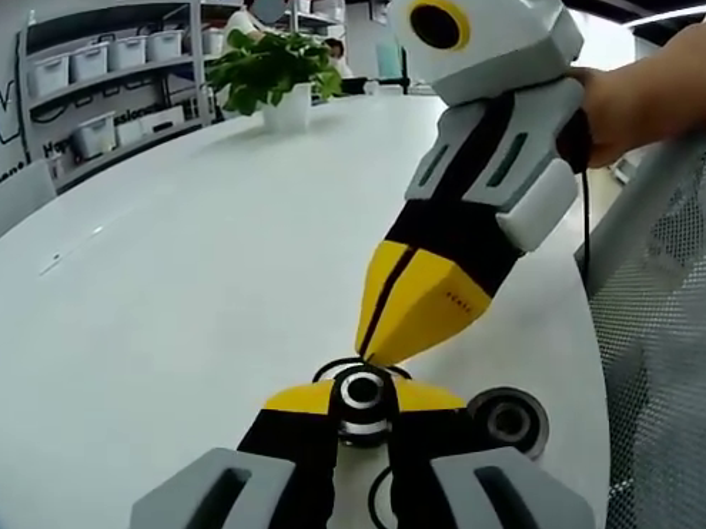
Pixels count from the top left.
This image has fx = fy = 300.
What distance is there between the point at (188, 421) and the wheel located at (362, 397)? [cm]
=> Approximately 9.6 centimeters
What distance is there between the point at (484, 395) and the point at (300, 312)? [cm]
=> Approximately 12.5 centimeters
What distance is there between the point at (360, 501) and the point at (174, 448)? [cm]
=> Approximately 9.5 centimeters
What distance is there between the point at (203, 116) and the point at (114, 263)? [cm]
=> Approximately 243.4 centimeters
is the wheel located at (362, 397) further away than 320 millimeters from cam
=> No
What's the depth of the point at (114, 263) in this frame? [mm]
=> Approximately 258 millimeters
